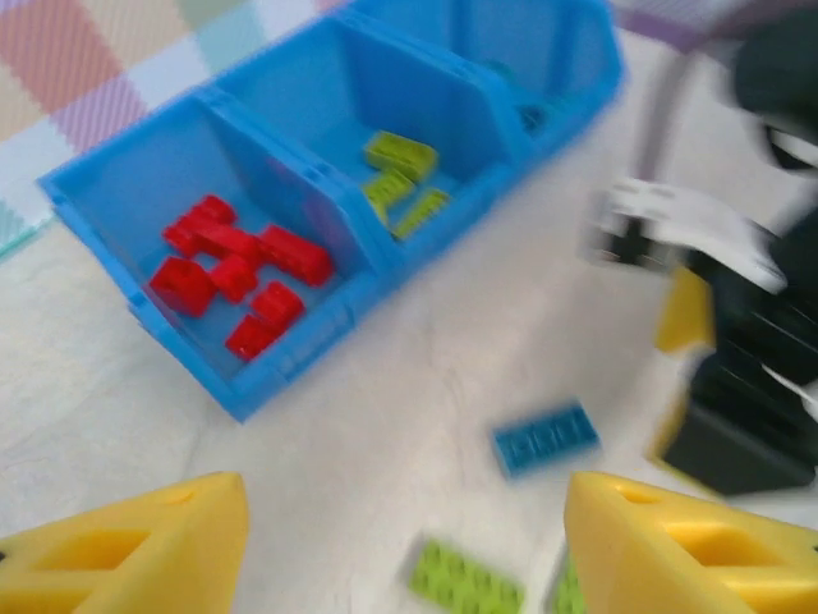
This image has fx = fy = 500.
Which way could the red lego at (285, 250) slide in the image and risk hitting the blue brick at (529, 444), left or right?
right
Suppose a camera move to centre the red lego at (285, 250) is too small. Which side of centre will the red lego at (285, 250) still be on, left or right?
left
